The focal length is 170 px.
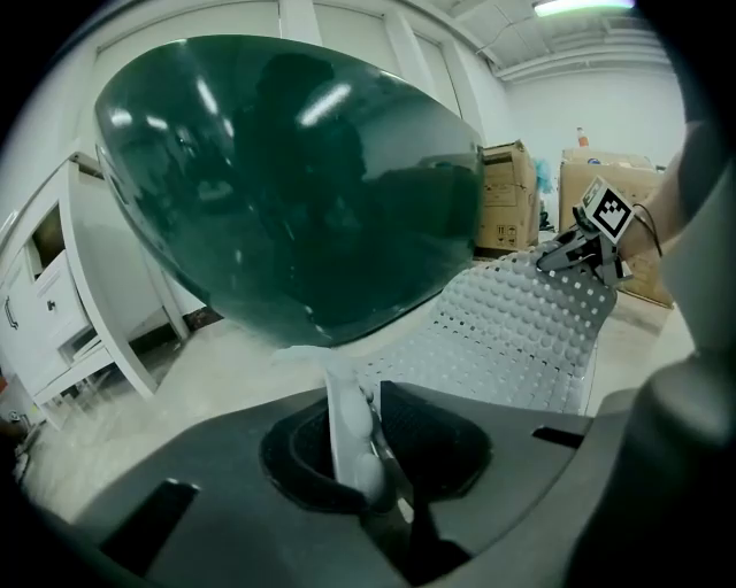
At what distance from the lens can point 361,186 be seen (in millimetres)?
257

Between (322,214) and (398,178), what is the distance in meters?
0.167

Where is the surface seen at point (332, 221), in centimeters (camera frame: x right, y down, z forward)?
(-5.6, -12.0, 25.8)

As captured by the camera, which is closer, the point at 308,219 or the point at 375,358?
the point at 308,219

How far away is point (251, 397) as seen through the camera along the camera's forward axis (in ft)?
1.003

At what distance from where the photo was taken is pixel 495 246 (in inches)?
28.46

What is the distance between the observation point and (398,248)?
1.204 feet

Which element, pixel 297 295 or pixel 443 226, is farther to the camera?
pixel 443 226

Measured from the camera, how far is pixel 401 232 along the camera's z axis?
13.92 inches

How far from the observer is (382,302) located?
41.3 centimetres

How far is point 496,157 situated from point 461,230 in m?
0.460

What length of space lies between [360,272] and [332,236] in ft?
0.312

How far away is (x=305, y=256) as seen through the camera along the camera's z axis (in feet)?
0.861

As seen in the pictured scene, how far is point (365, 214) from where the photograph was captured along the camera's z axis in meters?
0.285

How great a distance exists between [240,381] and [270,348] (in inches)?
4.95

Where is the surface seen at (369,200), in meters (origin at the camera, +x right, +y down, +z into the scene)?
(0.002, -0.167, 0.277)

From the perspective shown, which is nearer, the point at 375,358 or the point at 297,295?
the point at 297,295

